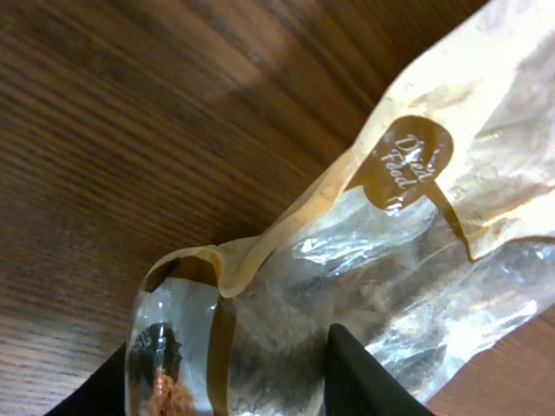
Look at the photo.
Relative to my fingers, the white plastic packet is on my right.
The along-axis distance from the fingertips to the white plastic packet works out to four centimetres.
